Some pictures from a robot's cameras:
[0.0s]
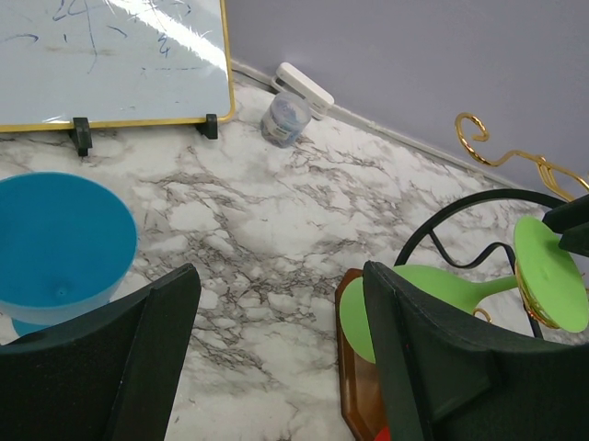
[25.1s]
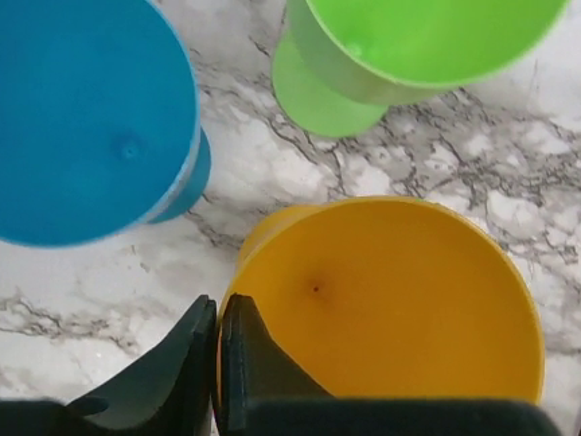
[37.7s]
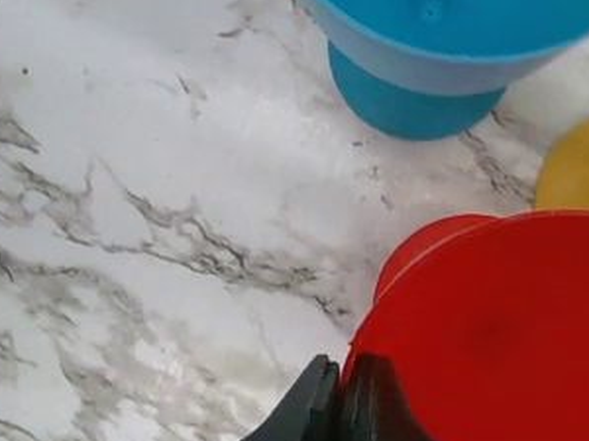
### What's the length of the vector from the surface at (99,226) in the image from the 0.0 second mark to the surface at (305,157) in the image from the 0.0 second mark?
35.8 cm.

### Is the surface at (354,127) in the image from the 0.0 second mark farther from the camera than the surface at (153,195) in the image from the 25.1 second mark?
Yes.

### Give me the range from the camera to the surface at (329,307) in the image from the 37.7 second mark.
31.2 cm.

